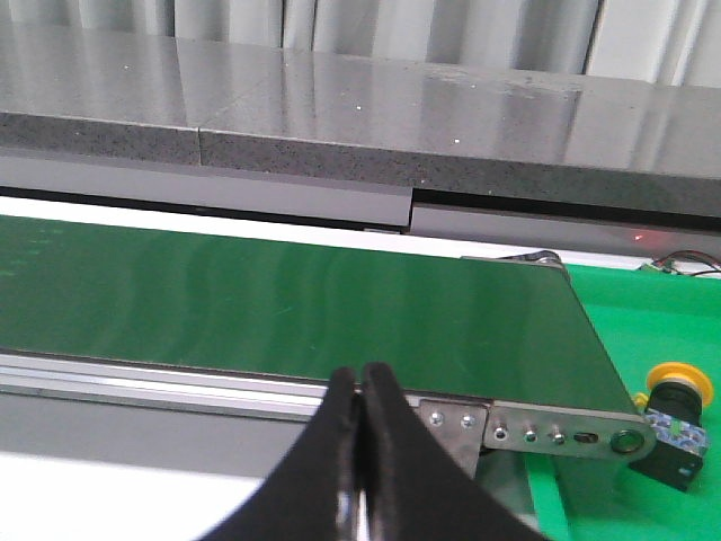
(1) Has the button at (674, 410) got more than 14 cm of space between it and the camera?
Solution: Yes.
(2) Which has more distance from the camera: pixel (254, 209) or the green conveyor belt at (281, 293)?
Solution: Pixel (254, 209) sits farther back.
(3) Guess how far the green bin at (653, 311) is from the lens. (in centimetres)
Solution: That's 49.3 cm.
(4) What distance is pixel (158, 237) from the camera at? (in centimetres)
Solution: It's about 40.3 cm away.
